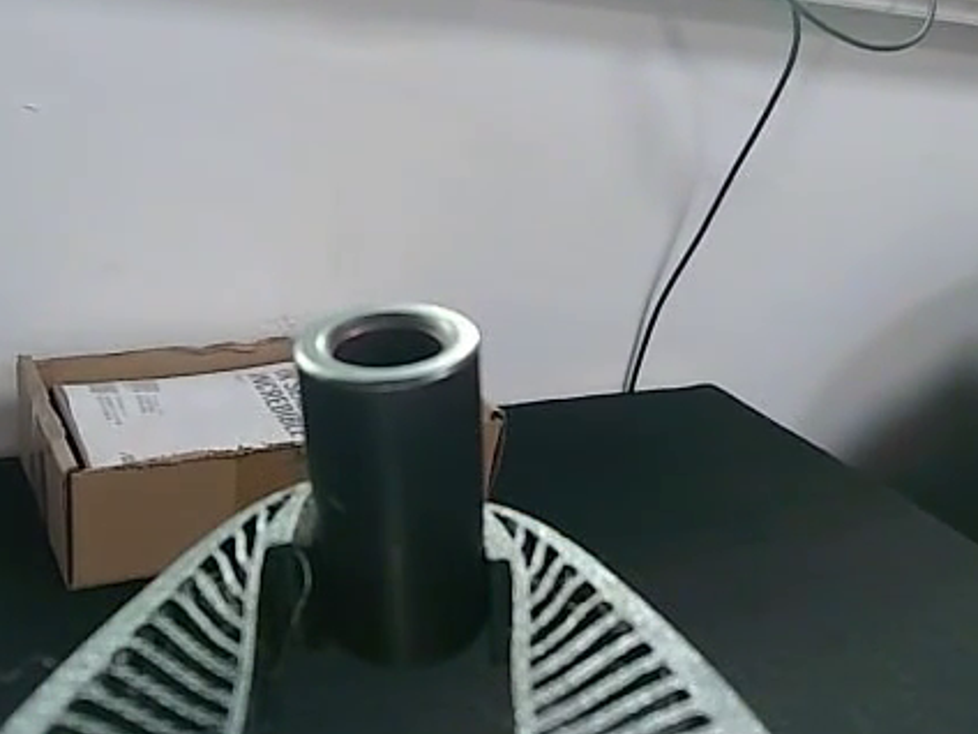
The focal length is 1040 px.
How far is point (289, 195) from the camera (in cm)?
49.3
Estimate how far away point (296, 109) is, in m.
0.480
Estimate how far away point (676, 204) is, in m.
0.610
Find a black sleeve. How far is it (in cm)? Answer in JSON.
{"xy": [388, 469], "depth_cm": 11.3}
